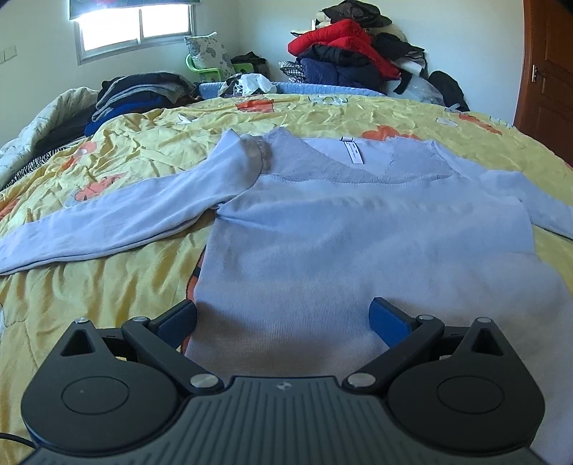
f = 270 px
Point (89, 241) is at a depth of 197mm.
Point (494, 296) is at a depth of 139mm.
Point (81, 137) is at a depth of 603mm.
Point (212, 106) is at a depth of 609mm.
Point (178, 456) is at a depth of 34mm.
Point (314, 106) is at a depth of 538mm.
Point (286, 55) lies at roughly 2086mm from the camera.
